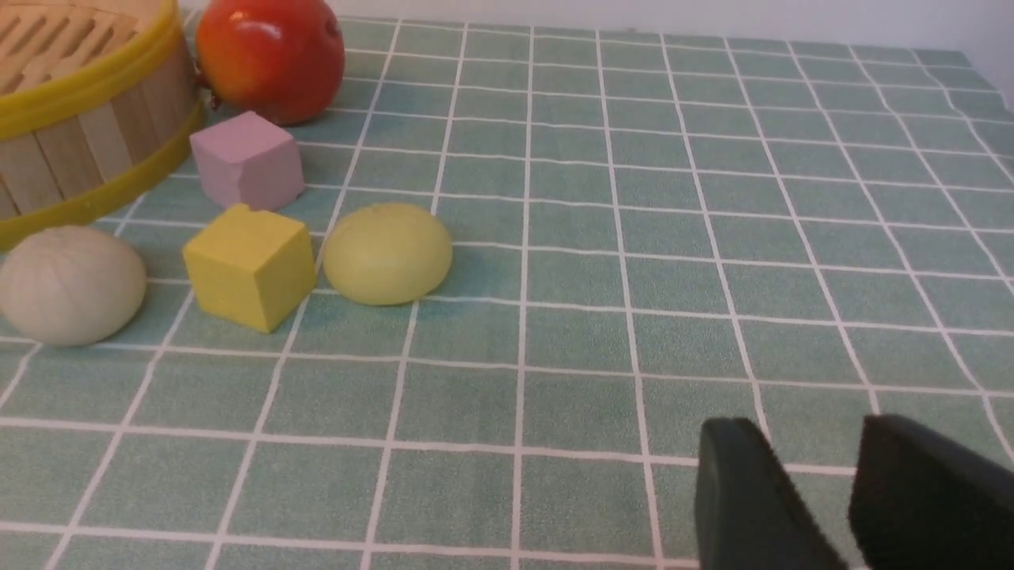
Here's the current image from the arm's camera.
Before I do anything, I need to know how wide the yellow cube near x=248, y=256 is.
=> 0.054m
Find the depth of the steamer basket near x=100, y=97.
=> 0.329m
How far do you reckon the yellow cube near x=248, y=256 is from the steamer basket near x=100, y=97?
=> 0.120m
